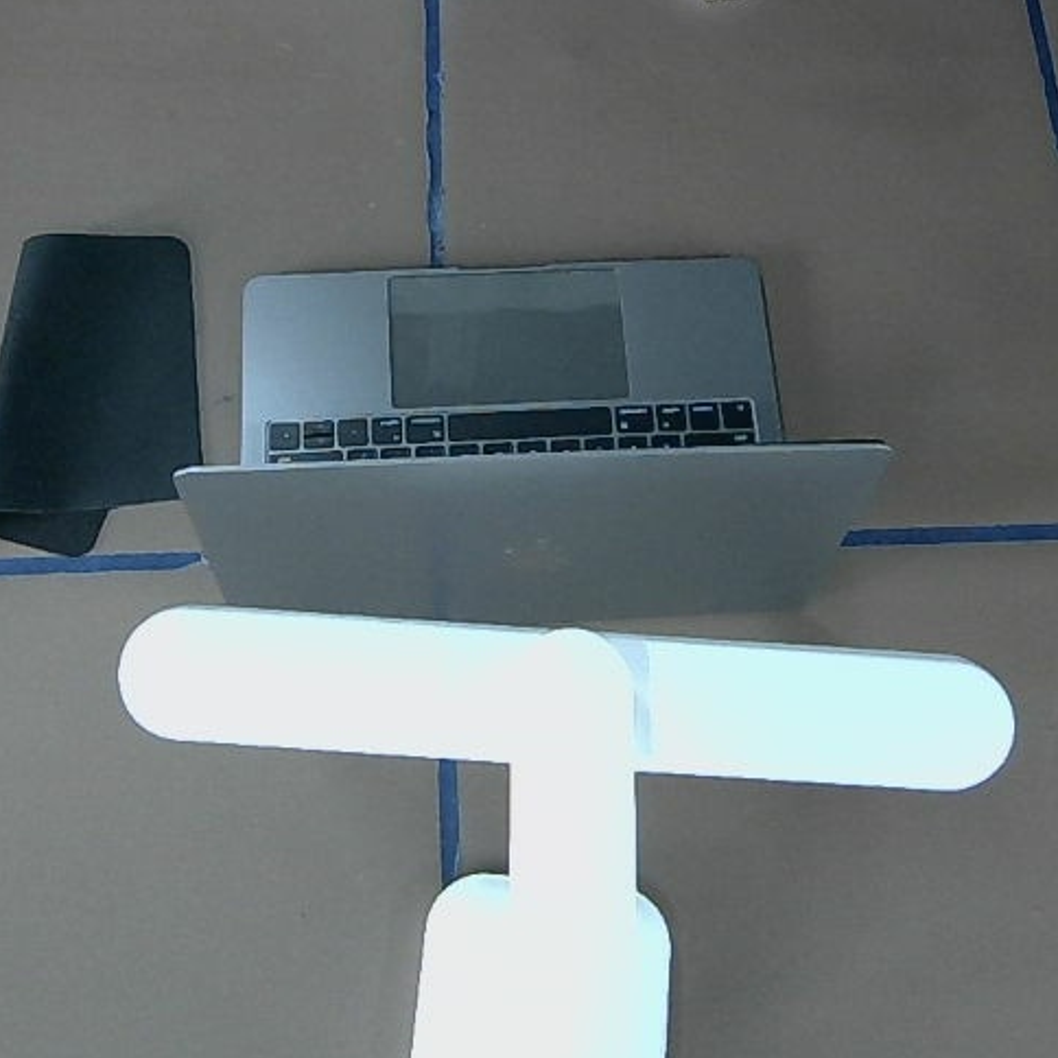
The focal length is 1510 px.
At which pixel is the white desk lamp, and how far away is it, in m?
(543, 997), 0.422 m
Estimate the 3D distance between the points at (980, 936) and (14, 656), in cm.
52.3
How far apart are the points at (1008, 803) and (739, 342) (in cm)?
29.1
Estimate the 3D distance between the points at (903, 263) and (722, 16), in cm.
21.2
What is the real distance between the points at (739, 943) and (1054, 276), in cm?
43.8
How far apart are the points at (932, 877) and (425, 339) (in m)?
0.401
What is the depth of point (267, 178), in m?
0.926
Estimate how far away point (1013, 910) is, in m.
0.768
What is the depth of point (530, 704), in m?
0.464
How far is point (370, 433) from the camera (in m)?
0.853
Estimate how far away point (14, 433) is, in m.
0.839
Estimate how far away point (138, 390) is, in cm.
86.5
